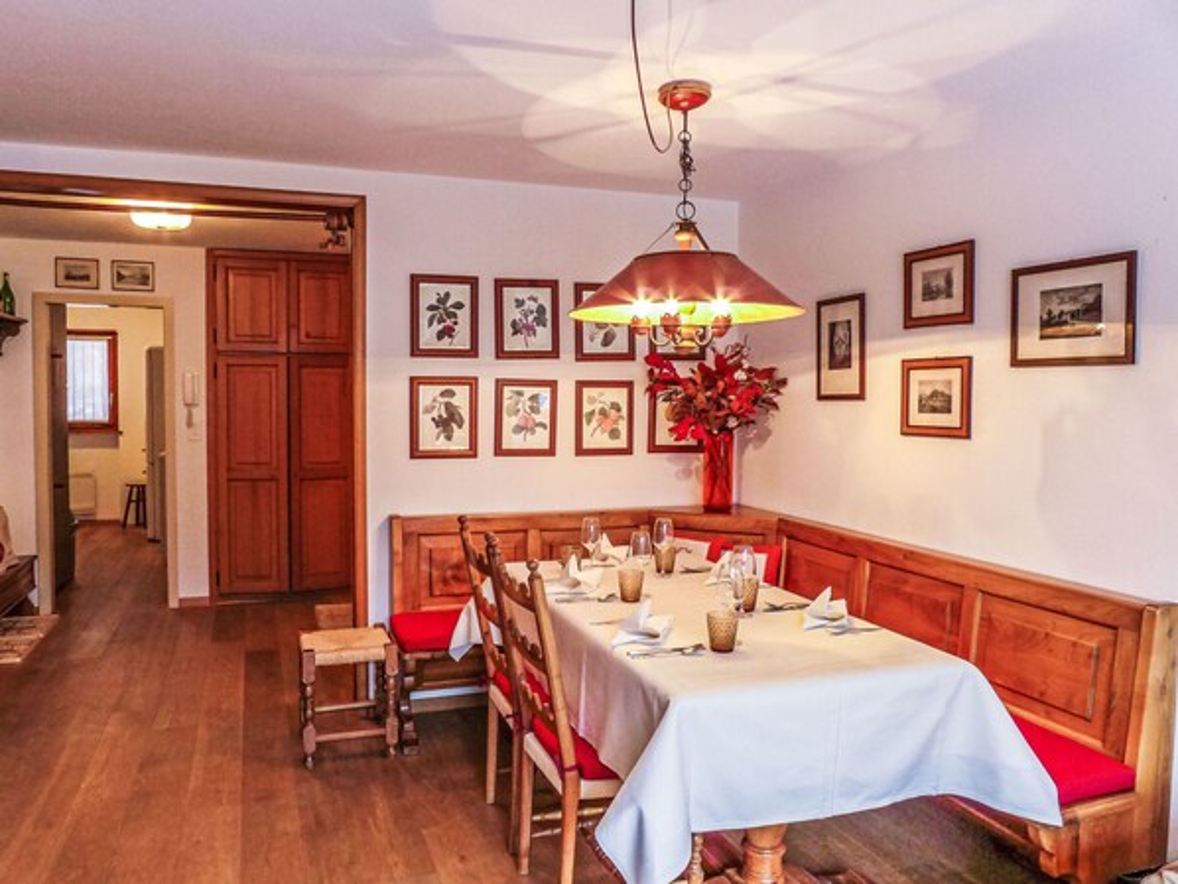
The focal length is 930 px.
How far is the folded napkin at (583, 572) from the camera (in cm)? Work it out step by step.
Edges: (561, 569), (602, 581)
Actual size: about 14.4 cm
Size in the image = sqrt((602 - 561)^2 + (581 - 569)^2) = 43 px
Depth = focal length * actual size / size in the image = 930 * 14.4 / 43 = 311.4 cm
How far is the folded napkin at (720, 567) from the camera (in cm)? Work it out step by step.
Edges: (727, 550), (727, 582)
Actual size: about 10.1 cm
Size in the image = 582 - 550 = 32 px
Depth = focal length * actual size / size in the image = 930 * 10.1 / 32 = 293.5 cm
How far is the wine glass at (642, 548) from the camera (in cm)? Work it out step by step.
Edges: (641, 526), (641, 569)
Actual size: about 15.2 cm
Size in the image = 569 - 526 = 43 px
Depth = focal length * actual size / size in the image = 930 * 15.2 / 43 = 328.7 cm
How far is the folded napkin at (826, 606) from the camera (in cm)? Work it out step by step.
Edges: (803, 614), (849, 614)
Actual size: about 13.0 cm
Size in the image = 849 - 803 = 46 px
Depth = focal length * actual size / size in the image = 930 * 13.0 / 46 = 262.8 cm
